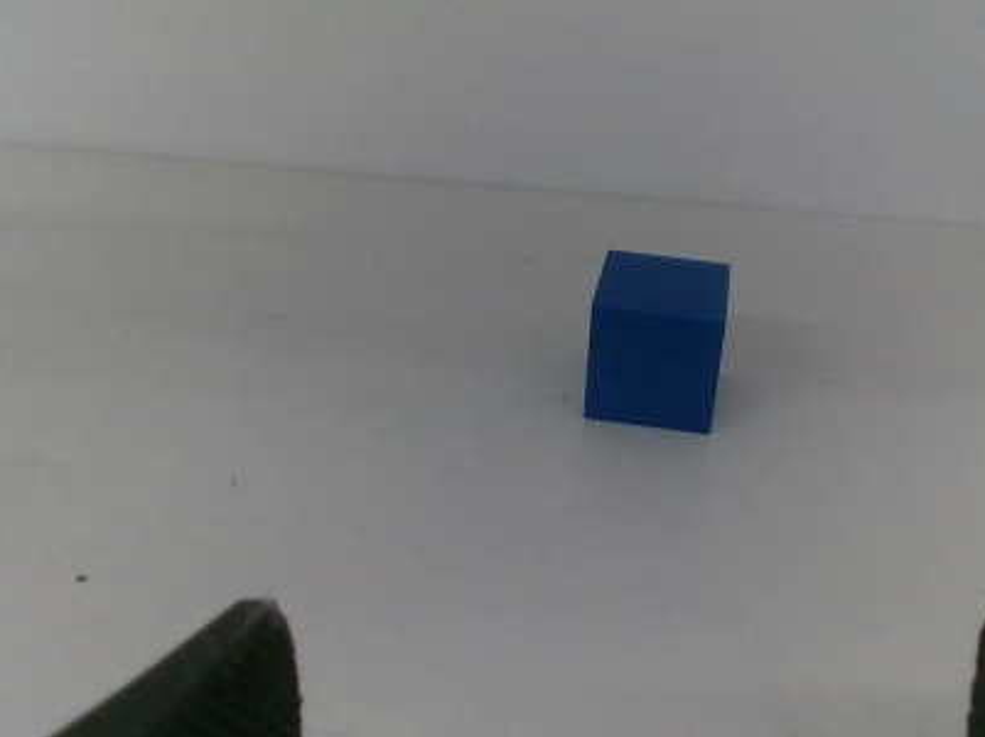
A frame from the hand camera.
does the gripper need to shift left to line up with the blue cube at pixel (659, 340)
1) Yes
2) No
2
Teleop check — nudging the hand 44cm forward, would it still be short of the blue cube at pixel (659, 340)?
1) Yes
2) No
2
